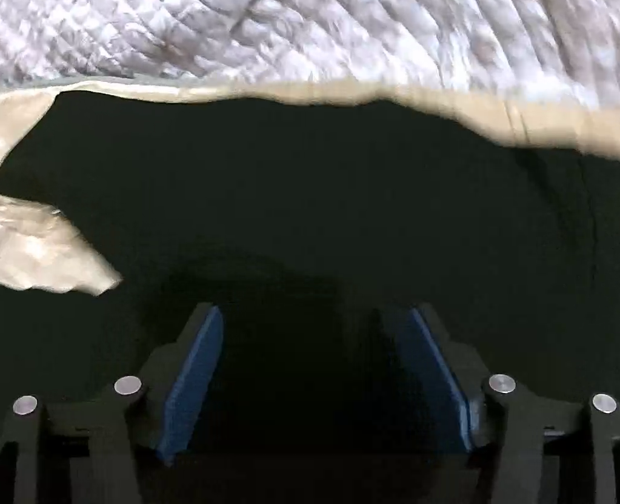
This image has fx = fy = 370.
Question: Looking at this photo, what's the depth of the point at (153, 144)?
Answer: Approx. 26.4 centimeters

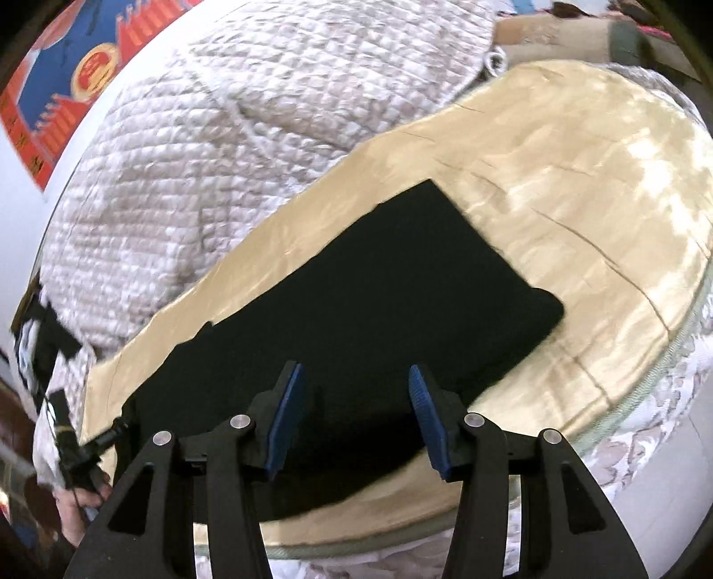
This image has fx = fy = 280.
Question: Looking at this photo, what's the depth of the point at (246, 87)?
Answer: Approx. 34.2 centimeters

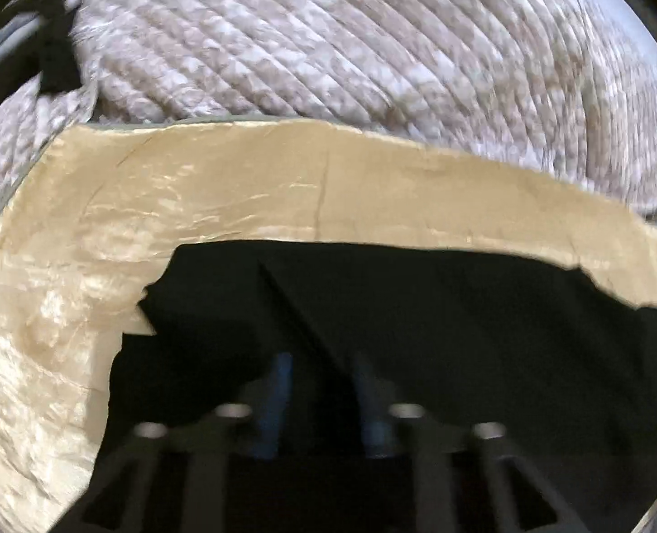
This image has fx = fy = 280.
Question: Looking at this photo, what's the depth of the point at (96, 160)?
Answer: Approx. 23.0 centimeters

